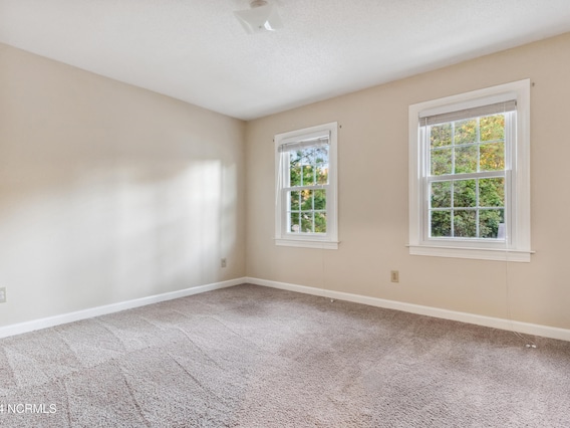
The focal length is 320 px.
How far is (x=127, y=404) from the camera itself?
1736mm

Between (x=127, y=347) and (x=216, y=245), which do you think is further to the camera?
(x=216, y=245)

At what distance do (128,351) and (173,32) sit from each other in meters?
2.45

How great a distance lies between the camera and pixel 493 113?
9.35ft

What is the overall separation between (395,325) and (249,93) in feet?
9.65

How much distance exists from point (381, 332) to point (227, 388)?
4.81 feet

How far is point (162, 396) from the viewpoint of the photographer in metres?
1.81

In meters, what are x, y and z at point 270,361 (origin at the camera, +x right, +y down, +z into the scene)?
(-0.10, 1.01, 2.24)

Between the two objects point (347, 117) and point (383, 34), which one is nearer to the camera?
point (383, 34)

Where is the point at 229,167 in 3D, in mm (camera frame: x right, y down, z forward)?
(-797, -670, 4675)

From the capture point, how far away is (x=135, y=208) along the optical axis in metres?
3.61

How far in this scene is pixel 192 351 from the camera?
241cm

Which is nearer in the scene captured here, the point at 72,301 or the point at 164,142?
the point at 72,301

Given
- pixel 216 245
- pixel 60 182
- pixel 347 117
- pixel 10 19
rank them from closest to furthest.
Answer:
pixel 10 19 → pixel 60 182 → pixel 347 117 → pixel 216 245

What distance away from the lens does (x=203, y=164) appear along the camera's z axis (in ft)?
14.2

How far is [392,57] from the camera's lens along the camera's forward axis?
2.93 m

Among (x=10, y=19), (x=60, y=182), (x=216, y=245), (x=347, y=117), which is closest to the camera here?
(x=10, y=19)

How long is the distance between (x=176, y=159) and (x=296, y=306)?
2281 millimetres

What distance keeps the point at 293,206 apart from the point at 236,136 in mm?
1376

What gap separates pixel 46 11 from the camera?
231 cm

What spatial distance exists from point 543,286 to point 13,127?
15.2ft

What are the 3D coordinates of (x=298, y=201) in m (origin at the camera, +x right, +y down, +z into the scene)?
(0.19, -0.17, 4.40)

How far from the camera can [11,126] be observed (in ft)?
9.11
